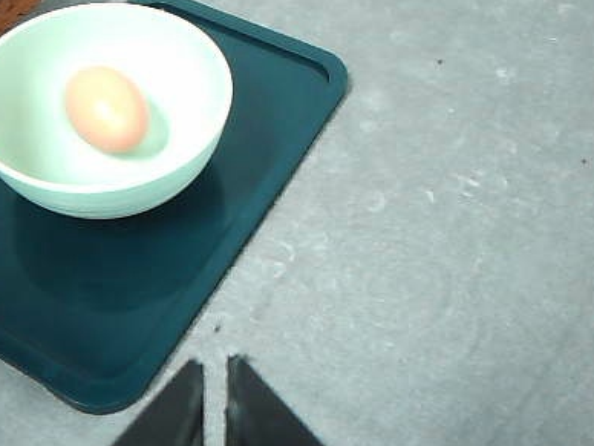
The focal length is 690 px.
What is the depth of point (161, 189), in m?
0.336
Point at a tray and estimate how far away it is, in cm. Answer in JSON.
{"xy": [83, 302], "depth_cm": 34.5}
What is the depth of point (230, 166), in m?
0.397
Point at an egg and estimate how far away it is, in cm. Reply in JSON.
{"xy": [106, 109], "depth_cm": 38.5}
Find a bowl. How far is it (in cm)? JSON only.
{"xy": [14, 118], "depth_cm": 36.7}
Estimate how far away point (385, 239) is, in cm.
37.2
